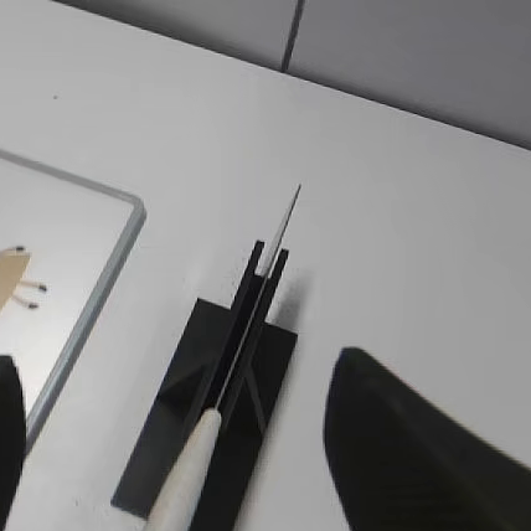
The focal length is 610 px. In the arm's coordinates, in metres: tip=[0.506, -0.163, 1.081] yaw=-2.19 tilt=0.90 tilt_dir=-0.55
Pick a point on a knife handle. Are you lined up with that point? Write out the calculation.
Knife handle: at (181, 498)
Where the gripper would land if lowered straight down: (210, 529)
Error right in the picture ≈ -0.010 m
Error up in the picture ≈ 0.002 m
Picture right, in the arm's axes = (cos(yaw), sin(yaw)) = (cos(-2.19), sin(-2.19)) = (-0.580, -0.814)
Picture up, in the arm's axes = (-sin(yaw), cos(yaw)) = (0.814, -0.580)
Move = error right * picture right + error up * picture up = -0.010 * (-0.580, -0.814) + 0.002 * (0.814, -0.580) = (0.007, 0.007) m
Goal = tip + move = (0.506, -0.163) + (0.007, 0.007) = (0.513, -0.156) m
Length of the move = sqrt(0.007^2 + 0.007^2) = 0.010 m
Lined up (within 0.02 m)? 0.010 < 0.02, so yes
